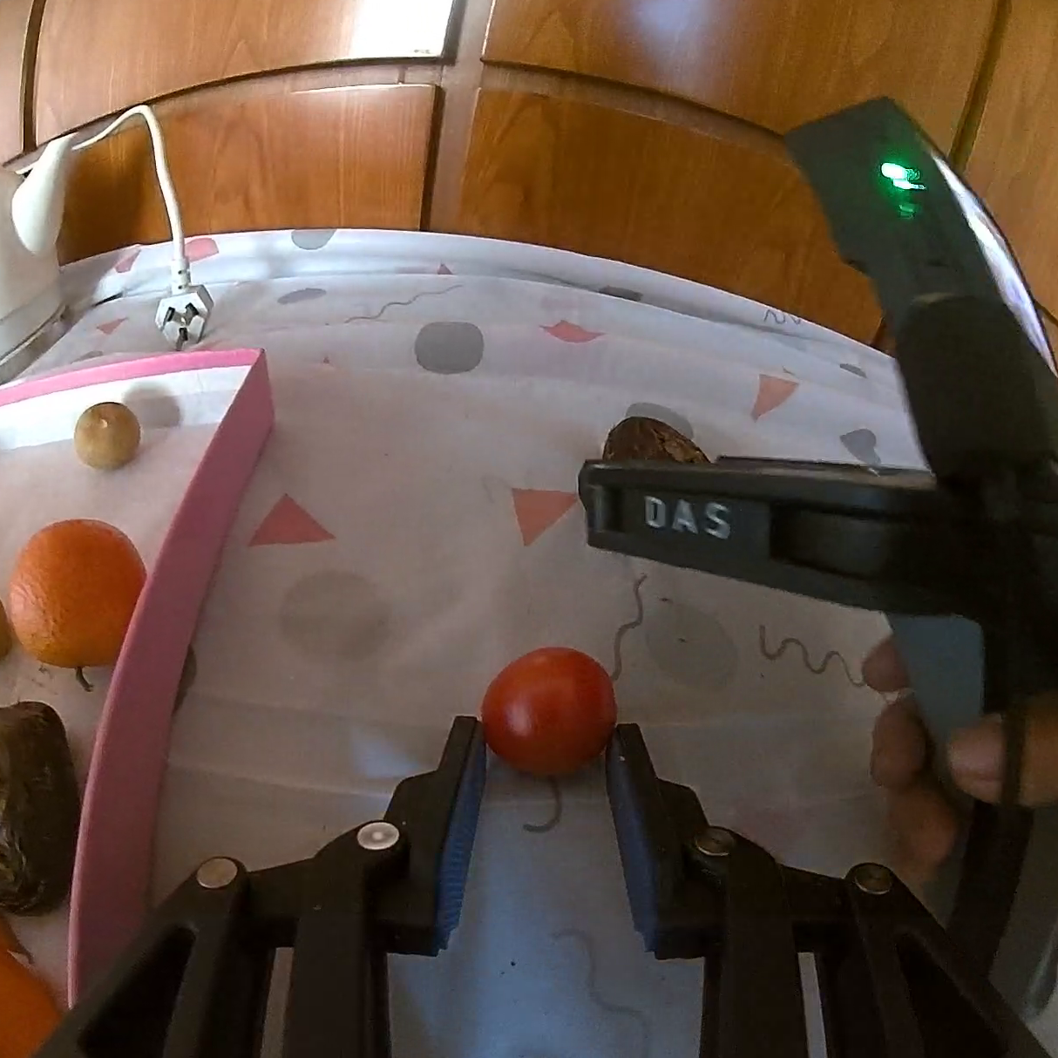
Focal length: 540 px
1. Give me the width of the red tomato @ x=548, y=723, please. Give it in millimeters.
roughly 29 millimeters
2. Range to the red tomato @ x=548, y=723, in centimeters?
Depth: 10.8 centimeters.
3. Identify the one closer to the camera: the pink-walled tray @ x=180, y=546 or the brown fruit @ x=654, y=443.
The pink-walled tray.
